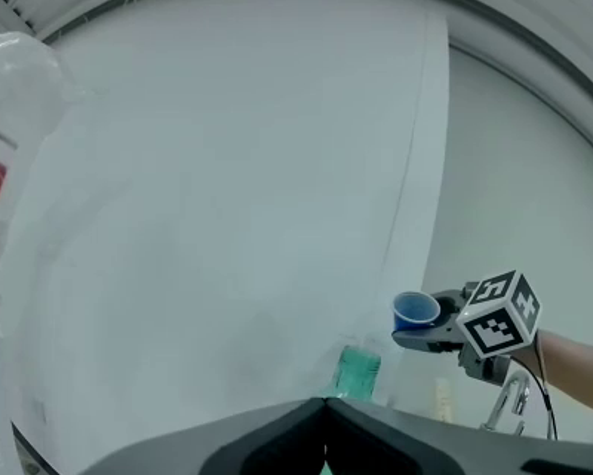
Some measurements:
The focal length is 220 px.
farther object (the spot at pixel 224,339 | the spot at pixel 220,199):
spot at pixel 220,199
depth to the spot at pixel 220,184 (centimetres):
53
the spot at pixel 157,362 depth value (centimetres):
43
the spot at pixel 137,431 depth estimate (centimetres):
38
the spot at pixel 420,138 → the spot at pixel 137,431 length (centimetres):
107
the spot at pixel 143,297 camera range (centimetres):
47
